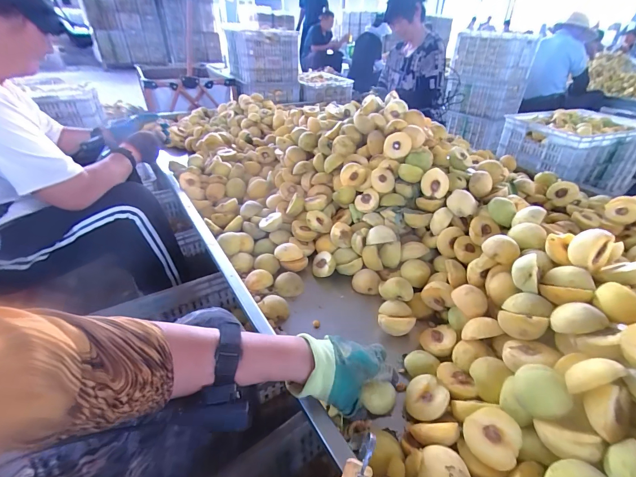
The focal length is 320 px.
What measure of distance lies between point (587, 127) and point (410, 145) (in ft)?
3.290

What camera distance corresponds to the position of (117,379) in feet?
1.004

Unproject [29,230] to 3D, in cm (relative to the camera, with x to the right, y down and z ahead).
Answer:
(-70.1, -2.0, 81.8)

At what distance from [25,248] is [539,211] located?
45.08 inches

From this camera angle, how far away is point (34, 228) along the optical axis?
2.697 ft

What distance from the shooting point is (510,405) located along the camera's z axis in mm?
389

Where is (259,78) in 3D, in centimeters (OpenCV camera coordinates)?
(-35.5, -98.1, 200.1)

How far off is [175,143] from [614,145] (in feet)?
5.750

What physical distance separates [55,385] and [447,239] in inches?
24.39

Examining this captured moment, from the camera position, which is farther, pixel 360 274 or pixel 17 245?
pixel 17 245

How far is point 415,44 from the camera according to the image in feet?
5.470

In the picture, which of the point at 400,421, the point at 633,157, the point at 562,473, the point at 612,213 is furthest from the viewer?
the point at 633,157

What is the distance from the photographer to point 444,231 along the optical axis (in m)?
0.643

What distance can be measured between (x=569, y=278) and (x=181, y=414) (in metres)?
0.539

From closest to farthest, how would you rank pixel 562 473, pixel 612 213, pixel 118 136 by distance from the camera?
pixel 562 473 < pixel 612 213 < pixel 118 136

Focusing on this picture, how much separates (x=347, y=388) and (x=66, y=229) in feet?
2.740

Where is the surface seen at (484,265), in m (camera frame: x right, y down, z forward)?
(0.289, 0.046, 0.541)

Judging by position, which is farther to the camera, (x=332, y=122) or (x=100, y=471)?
(x=332, y=122)

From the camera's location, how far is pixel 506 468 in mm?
346

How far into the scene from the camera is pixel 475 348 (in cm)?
48.1

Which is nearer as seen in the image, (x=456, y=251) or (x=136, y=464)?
(x=136, y=464)

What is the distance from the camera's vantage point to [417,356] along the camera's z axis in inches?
19.69

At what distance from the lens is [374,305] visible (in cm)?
62.5
